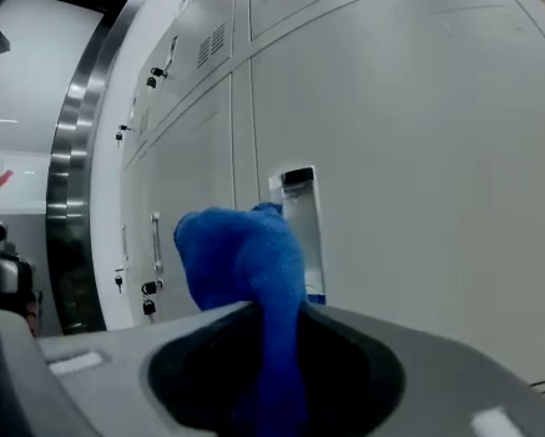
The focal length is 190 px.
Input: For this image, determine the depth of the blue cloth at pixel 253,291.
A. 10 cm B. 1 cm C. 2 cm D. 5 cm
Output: A
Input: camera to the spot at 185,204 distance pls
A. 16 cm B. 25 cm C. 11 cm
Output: B
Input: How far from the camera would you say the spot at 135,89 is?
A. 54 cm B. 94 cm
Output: A
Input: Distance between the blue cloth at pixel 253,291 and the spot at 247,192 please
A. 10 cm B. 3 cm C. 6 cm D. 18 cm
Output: A
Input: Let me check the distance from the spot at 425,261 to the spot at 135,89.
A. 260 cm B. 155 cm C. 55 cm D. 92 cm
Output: D
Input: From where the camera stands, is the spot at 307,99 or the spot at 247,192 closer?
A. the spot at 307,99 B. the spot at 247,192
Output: A
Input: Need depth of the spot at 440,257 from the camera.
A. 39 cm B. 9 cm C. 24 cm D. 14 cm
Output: B
